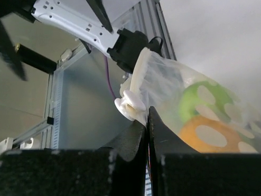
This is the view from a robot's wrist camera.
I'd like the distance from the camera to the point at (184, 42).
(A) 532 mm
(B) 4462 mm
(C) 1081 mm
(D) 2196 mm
(A) 532 mm

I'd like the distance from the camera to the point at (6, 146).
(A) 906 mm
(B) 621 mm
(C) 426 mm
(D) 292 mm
(A) 906 mm

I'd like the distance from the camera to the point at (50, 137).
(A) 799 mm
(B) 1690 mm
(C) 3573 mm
(A) 799 mm

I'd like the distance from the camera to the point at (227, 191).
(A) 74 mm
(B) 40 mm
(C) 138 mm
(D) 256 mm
(B) 40 mm

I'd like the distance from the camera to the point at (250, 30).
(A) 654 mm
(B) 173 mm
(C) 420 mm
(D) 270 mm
(C) 420 mm

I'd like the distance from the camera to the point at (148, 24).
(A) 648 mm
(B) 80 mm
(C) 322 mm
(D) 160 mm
(A) 648 mm

